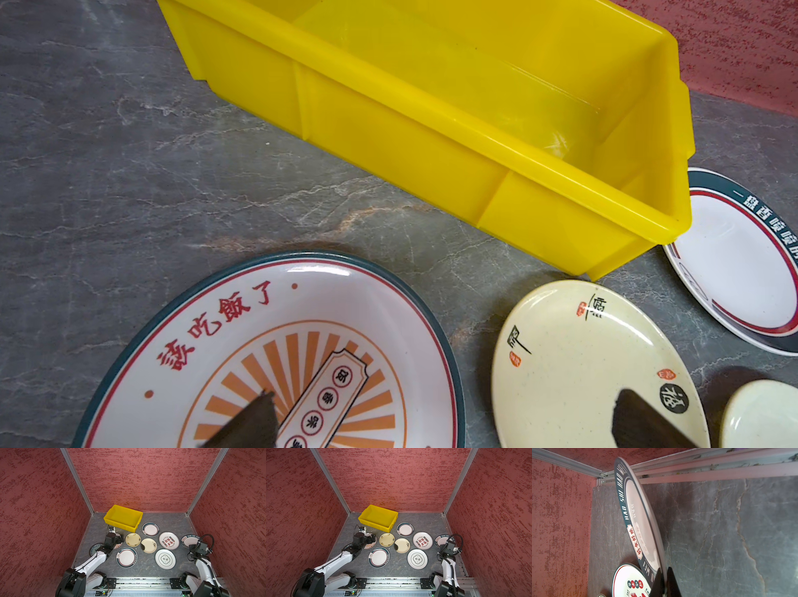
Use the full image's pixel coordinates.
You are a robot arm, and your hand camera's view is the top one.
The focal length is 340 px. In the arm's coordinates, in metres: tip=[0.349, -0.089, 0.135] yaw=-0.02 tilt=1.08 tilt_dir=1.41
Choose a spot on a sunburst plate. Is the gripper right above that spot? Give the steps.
Sunburst plate: at (277, 336)
Where the gripper would land: (389, 440)
Gap right in the image ≈ -0.070 m
Gap up in the image ≈ 0.050 m
Image right, in the arm's axes = (cos(yaw), sin(yaw)) = (cos(-0.02), sin(-0.02)) = (1.000, -0.020)
Image up, in the arm's axes = (-sin(yaw), cos(yaw)) = (0.020, 1.000)
Move = gap right × image right + gap up × image up = -0.070 × (1.000, -0.020) + 0.050 × (0.020, 1.000) = (-0.069, 0.051) m
Target = tip + move = (0.349, -0.089) + (-0.069, 0.051) = (0.280, -0.038) m
Length of the move = √((-0.069)² + 0.051²) = 0.086 m
Lined up (within 0.02 m)? 0.086 ≥ 0.02, so no
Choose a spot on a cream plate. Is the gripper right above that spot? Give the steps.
Cream plate: at (584, 377)
Where the gripper would land: (389, 440)
Gap right in the image ≈ 0.133 m
Gap up in the image ≈ 0.035 m
Image right, in the arm's axes = (cos(yaw), sin(yaw)) = (cos(-0.02), sin(-0.02)) = (1.000, -0.020)
Image up, in the arm's axes = (-sin(yaw), cos(yaw)) = (0.020, 1.000)
Move = gap right × image right + gap up × image up = 0.133 × (1.000, -0.020) + 0.035 × (0.020, 1.000) = (0.134, 0.032) m
Target = tip + move = (0.349, -0.089) + (0.134, 0.032) = (0.483, -0.057) m
Length of the move = √(0.134² + 0.032²) = 0.138 m
Lined up (within 0.02 m)? 0.138 ≥ 0.02, so no
